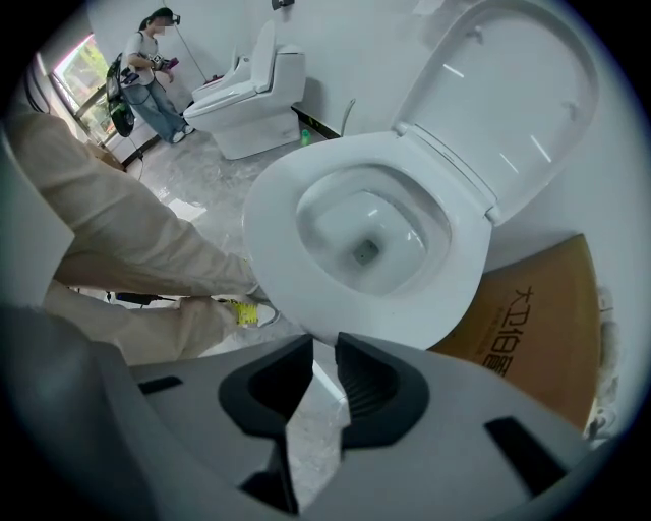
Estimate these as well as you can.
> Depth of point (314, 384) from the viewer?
~500 millimetres.
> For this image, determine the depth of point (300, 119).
~1058 millimetres.
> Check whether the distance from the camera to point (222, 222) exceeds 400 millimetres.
Yes.
